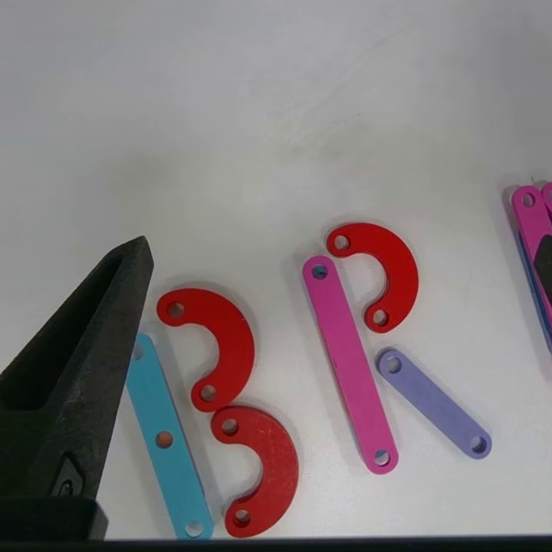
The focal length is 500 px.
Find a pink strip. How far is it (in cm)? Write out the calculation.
Position in the image: (325, 290)
Opposite edges: (314, 257), (386, 472)
Apparent span = sqrt((386 - 314)^2 + (472 - 257)^2) = 227 px
Actual span ≈ 13.1 cm
Distance = focal length * actual span / apparent span = 500 * 13.1 / 227 = 28.9 cm
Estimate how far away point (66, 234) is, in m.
0.284
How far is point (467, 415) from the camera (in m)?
0.298
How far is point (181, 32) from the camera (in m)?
0.307
